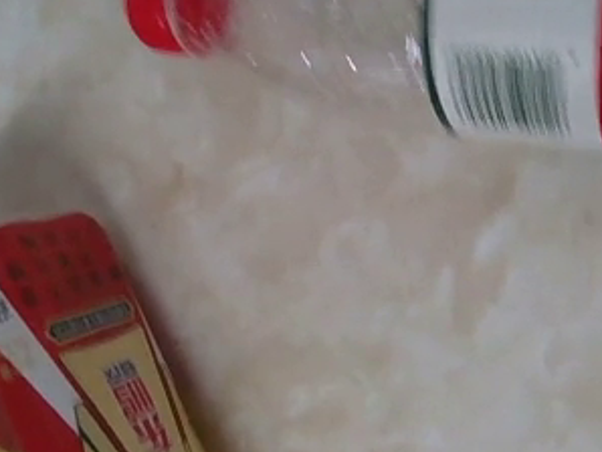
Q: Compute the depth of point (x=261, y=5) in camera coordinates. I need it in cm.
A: 24.7 cm from the camera.
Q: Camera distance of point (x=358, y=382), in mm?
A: About 259 mm from the camera.
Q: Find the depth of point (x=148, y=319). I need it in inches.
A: About 11.9 in from the camera.
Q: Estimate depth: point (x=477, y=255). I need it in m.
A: Roughly 0.232 m.
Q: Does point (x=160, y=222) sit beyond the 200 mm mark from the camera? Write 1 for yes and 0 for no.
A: 1
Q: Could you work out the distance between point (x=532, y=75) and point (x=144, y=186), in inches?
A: It's about 6.8 in.
